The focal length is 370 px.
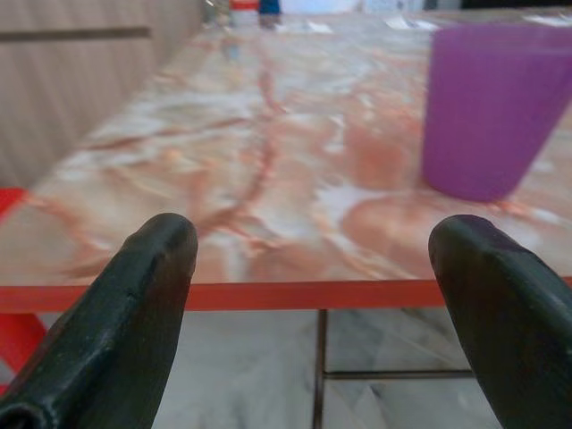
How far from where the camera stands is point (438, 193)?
0.21m

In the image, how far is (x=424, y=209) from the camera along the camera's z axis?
19.7 centimetres

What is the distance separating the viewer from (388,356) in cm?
91.4

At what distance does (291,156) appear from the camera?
250mm

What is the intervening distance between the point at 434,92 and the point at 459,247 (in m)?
0.12

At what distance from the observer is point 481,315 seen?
7.8 centimetres

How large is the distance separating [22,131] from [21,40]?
0.23 metres

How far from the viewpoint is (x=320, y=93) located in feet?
1.19

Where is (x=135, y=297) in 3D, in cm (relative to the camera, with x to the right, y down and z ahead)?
(-2.8, 1.6, 6.5)

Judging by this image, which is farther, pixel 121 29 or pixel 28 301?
pixel 121 29

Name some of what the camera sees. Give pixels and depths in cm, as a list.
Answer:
- cup [487, 108]: 17.1 cm

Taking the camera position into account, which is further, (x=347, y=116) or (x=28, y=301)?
(x=347, y=116)

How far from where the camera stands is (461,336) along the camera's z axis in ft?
0.28

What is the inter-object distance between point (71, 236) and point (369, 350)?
2.878 ft

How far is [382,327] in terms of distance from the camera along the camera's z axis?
979 mm

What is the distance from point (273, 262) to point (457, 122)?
11.5 centimetres

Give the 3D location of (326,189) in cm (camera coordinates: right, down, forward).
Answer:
(2.1, -1.2, 21.5)
